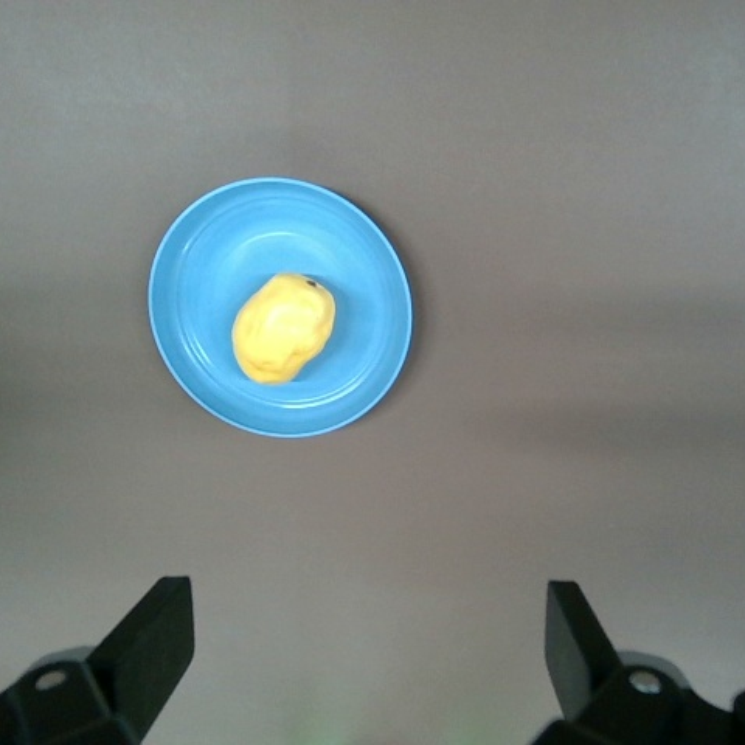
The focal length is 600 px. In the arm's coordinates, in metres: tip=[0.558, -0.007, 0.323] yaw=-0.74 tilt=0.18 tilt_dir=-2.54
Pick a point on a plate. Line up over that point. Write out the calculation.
Plate: at (258, 228)
Where the gripper would land: (412, 336)
Offset right in the picture ~ -0.115 m
Offset up in the picture ~ 0.080 m
Picture right, in the arm's axes = (cos(yaw), sin(yaw)) = (cos(-0.74), sin(-0.74)) = (0.738, -0.674)
Picture up, in the arm's axes = (-sin(yaw), cos(yaw)) = (0.674, 0.738)
Move = offset right * picture right + offset up * picture up = -0.115 * (0.738, -0.674) + 0.080 * (0.674, 0.738) = (-0.031, 0.137) m
Goal = tip + move = (0.558, -0.007) + (-0.031, 0.137) = (0.527, 0.130) m
Length of the move = sqrt((-0.031)**2 + 0.137**2) = 0.140 m
Lined up already (within 0.02 m)? 0.140 >= 0.02, so no
